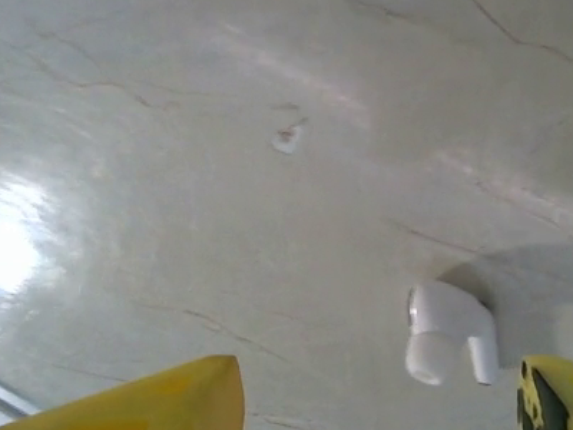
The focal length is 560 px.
**Question:** Is the loose earbud on the gripper's right or left side?
(A) right
(B) left
**Answer:** (A) right

**Question:** Is the loose earbud still farther away than 1 cm along the line the tool tip is pointing?
(A) Yes
(B) No
**Answer:** (A) Yes

